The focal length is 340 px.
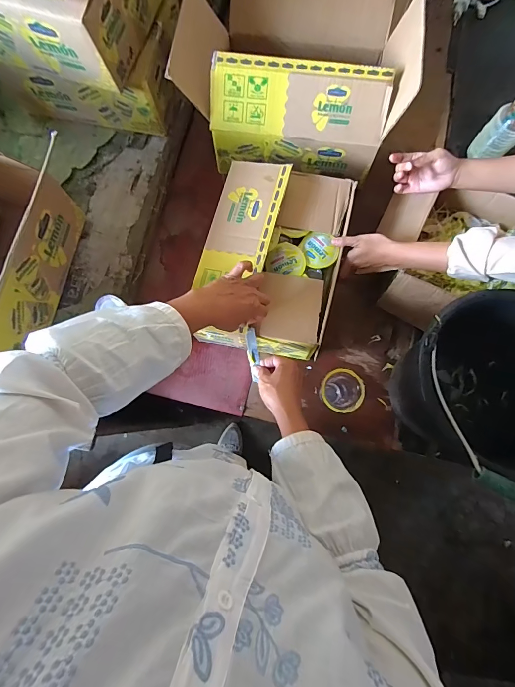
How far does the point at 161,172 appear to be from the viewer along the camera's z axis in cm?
75.6

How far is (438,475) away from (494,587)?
15.58 inches

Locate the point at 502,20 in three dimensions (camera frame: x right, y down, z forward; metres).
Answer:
(0.613, -0.806, 0.854)

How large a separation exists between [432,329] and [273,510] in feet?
1.132

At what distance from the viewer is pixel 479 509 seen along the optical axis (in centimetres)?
131.5

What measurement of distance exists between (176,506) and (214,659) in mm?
92

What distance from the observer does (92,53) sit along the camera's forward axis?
55.7cm

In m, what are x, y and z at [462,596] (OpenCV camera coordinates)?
(0.739, 0.915, 1.235)

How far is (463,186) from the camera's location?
0.627m

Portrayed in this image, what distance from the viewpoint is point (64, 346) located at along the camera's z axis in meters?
0.342

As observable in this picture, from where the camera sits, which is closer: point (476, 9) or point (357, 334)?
point (357, 334)

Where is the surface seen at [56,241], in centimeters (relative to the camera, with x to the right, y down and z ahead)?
(-38.1, -19.4, 65.0)

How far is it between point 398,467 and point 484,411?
2.591ft

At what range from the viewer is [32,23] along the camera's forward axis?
0.538 meters

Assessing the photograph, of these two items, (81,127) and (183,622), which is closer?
(183,622)

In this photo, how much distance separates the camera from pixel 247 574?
23.7 centimetres

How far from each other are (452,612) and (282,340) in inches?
51.87

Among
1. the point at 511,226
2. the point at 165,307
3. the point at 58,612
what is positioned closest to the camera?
the point at 58,612

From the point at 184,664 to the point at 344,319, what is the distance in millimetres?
623

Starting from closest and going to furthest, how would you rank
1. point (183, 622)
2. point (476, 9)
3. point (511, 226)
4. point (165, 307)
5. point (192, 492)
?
point (183, 622), point (192, 492), point (165, 307), point (511, 226), point (476, 9)

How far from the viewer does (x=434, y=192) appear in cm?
63.7

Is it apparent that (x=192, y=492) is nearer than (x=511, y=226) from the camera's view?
Yes

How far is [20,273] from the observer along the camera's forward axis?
58.1 cm
